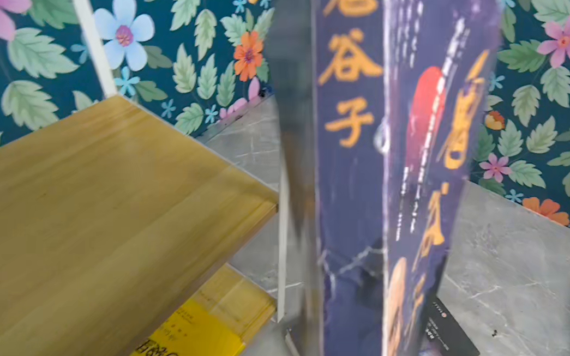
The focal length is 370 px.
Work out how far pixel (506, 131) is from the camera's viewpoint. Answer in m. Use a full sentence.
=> Pixel (506, 131) has a depth from the camera of 0.669 meters.
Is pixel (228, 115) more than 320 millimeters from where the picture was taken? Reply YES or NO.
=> YES
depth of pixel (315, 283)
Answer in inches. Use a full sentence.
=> From the viewpoint of this photo, pixel (315, 283) is 2.4 inches away.
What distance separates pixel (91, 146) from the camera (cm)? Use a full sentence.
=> The depth of pixel (91, 146) is 35.2 centimeters.
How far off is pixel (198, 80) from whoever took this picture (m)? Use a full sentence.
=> The distance from the camera to pixel (198, 80) is 0.710 meters.
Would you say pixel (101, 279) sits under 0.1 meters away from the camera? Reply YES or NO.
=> NO
